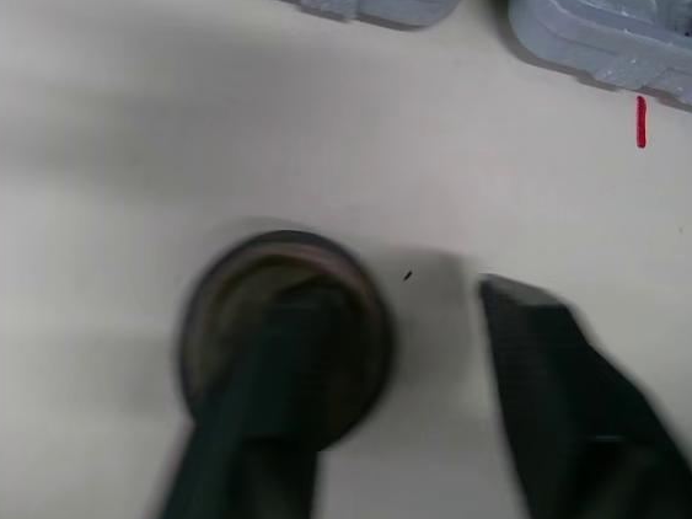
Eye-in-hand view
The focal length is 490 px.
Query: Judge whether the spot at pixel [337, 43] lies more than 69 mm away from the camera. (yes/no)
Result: yes
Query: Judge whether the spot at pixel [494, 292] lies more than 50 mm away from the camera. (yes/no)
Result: yes
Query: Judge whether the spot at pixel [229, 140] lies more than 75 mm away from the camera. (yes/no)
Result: yes
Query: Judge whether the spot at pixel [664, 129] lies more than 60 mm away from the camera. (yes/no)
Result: yes
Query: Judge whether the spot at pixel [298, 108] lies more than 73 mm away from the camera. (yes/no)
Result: yes
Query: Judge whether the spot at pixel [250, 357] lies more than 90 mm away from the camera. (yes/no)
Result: no
